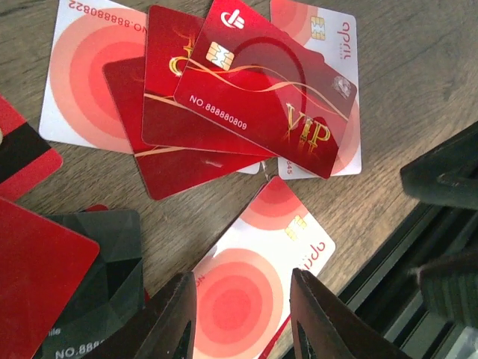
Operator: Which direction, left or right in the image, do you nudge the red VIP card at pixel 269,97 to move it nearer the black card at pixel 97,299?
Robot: left
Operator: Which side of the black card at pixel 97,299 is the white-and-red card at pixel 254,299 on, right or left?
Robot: right
